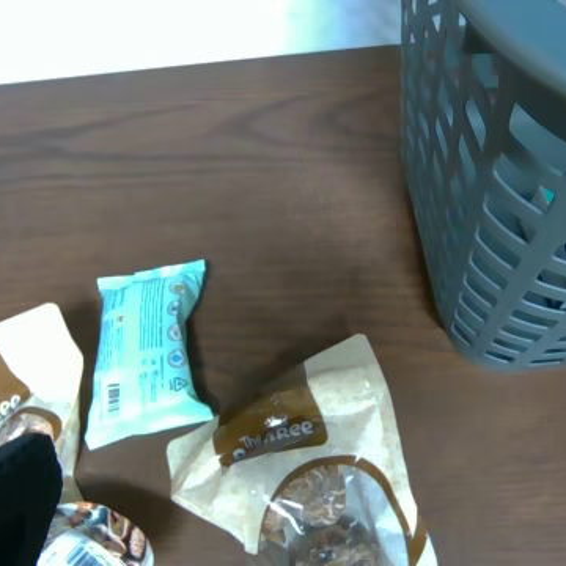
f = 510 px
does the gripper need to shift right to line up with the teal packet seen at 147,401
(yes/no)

No.

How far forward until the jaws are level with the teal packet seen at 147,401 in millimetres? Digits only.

196

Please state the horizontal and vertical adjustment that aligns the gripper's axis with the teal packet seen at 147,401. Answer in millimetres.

left by 99, down by 144

